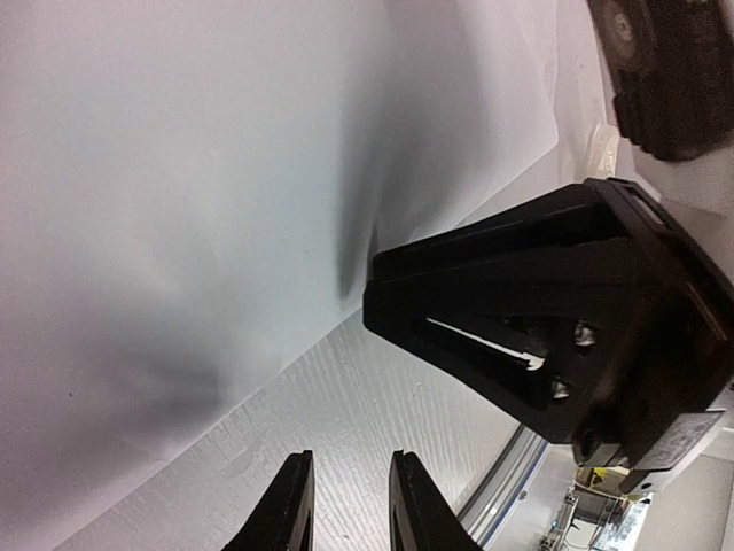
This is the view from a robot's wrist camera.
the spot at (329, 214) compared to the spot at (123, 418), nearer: The spot at (123, 418).
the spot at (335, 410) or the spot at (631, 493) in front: The spot at (631, 493).
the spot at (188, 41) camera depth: 0.09 m.
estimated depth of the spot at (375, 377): 0.16 m.
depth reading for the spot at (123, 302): 0.09 m.
